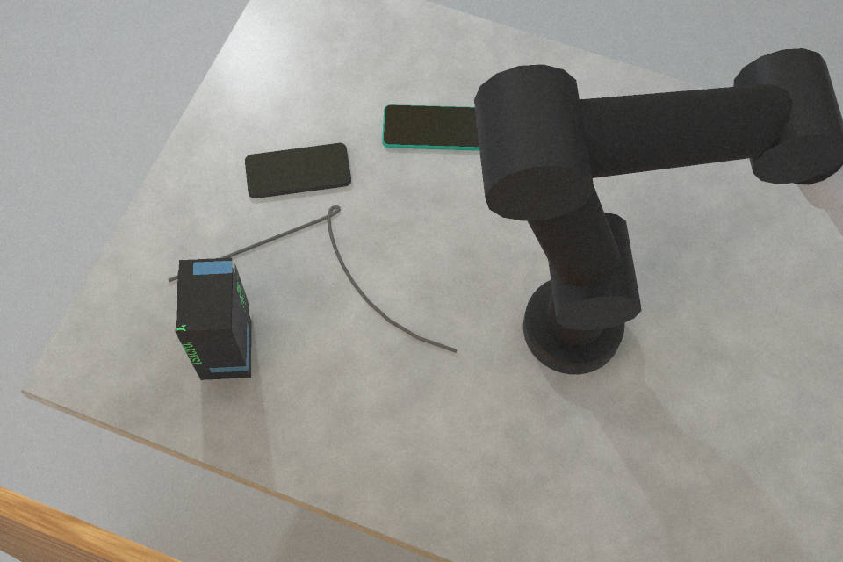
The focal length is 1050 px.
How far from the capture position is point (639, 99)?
1.00m

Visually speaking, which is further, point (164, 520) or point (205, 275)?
point (164, 520)

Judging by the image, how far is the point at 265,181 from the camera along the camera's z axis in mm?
1476

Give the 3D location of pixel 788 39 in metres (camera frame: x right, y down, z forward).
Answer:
(0.860, -0.566, 2.460)

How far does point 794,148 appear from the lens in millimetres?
1082

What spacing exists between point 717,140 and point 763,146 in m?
0.07

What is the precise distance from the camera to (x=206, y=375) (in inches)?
52.87

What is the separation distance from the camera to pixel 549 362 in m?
1.35

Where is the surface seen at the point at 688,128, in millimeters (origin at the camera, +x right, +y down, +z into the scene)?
(258, -147, 1010)

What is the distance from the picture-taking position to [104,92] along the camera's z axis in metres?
2.38

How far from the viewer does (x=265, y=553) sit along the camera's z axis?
1944mm

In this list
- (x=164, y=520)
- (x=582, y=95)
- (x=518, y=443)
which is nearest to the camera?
(x=518, y=443)

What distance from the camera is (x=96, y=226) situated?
2.23 metres

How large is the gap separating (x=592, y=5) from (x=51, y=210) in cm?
132.6

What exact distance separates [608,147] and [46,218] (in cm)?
160.3

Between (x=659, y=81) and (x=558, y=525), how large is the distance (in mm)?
687

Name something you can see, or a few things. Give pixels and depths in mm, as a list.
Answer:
- phone [429, 127]: 1517 mm

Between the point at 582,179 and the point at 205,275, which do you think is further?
the point at 205,275
